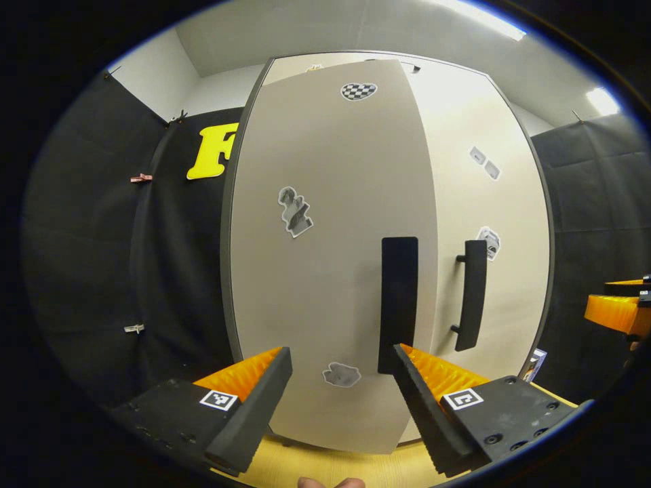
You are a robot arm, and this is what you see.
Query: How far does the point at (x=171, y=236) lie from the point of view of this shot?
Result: 0.730m.
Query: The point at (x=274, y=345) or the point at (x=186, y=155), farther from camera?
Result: The point at (x=186, y=155).
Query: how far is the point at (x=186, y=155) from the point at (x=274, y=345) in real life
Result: 0.974m.
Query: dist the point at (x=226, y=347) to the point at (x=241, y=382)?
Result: 0.849m.
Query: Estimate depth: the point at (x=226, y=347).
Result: 0.743m.
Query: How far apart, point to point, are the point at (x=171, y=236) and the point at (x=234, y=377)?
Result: 0.872m.
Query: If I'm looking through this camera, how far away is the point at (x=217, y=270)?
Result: 0.761m.
